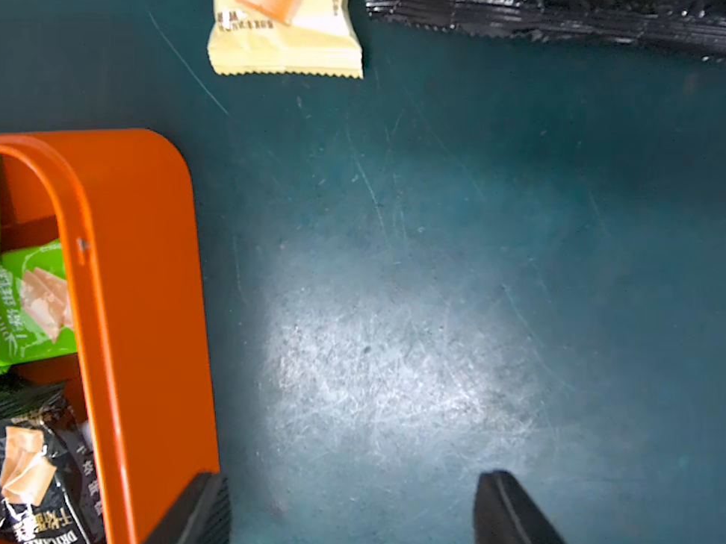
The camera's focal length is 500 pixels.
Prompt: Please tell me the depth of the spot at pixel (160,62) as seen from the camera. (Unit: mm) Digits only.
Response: 181

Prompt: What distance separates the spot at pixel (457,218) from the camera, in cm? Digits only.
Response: 17.2

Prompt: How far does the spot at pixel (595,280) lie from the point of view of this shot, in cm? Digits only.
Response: 16.9

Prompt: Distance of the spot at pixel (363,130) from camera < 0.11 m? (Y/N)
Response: N

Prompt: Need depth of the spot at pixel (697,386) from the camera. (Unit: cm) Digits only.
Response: 17.0

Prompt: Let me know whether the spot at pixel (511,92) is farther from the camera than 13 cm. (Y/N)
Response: Y

